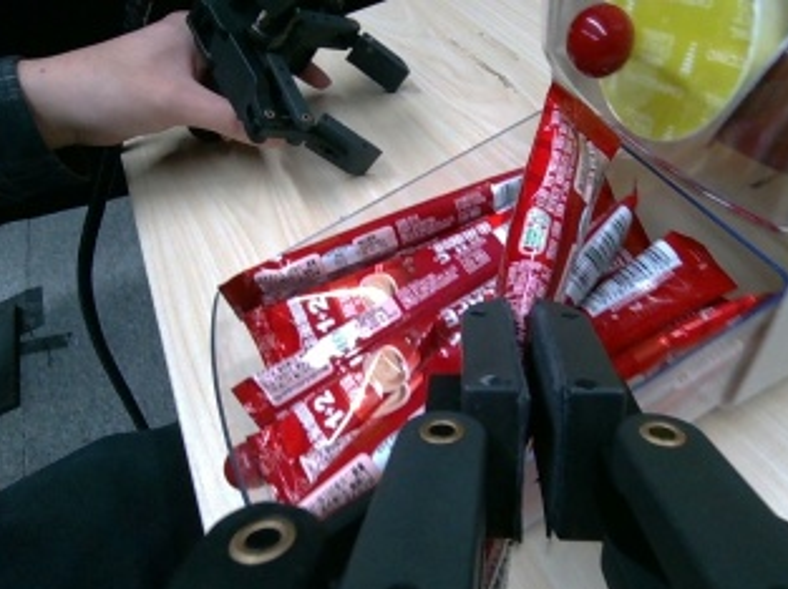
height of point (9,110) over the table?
It's 7.8 cm up.

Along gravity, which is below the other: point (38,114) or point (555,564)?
Point (555,564) is lower.

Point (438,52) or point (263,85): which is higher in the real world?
It's point (263,85).

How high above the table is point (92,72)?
Its height is 8.1 cm.

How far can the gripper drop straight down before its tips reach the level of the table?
The drop is 11.7 cm.

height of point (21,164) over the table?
Its height is 5.2 cm.

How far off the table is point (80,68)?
It's 8.3 cm up.

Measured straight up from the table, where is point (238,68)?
Its height is 7.2 cm.

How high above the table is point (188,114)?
Its height is 5.3 cm.

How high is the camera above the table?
It's 20.9 cm up.

